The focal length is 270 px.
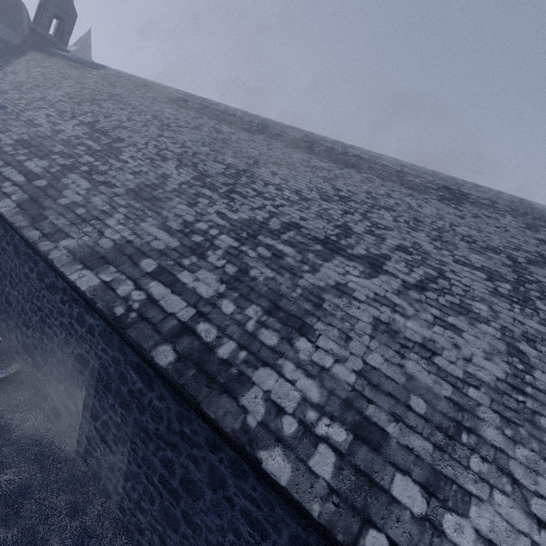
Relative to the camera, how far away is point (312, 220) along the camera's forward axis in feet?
21.3

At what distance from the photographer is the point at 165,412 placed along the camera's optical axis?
12.9 ft

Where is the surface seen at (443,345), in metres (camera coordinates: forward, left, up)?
(4.20, -2.62, -1.12)

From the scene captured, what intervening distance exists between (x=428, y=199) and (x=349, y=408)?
6530 millimetres

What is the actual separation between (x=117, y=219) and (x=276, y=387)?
5.02 m

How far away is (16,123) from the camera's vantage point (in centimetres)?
938

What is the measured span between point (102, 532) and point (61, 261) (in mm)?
4388

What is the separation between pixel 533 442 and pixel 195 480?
4.28 metres

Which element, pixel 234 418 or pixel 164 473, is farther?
pixel 164 473

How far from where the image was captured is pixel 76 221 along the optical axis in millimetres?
5895

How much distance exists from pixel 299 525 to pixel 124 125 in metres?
12.2

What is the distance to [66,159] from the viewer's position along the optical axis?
781cm

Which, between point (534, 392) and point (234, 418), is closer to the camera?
point (234, 418)

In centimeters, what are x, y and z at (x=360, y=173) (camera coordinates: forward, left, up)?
(859, -275, 313)

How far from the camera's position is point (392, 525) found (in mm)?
2764

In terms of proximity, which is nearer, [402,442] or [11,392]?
[402,442]

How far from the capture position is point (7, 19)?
65.3ft

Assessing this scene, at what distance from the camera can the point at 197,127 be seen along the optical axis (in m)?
10.5

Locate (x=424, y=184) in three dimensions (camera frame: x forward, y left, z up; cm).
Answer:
(824, -457, 267)

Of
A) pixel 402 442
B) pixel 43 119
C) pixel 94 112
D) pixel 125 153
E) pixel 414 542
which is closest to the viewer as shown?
pixel 414 542

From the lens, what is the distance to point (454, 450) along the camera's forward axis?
3.25 meters

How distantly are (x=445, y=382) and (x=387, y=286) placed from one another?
1.80 meters

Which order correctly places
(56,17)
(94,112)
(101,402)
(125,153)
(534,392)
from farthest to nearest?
(56,17) > (94,112) > (125,153) > (101,402) > (534,392)
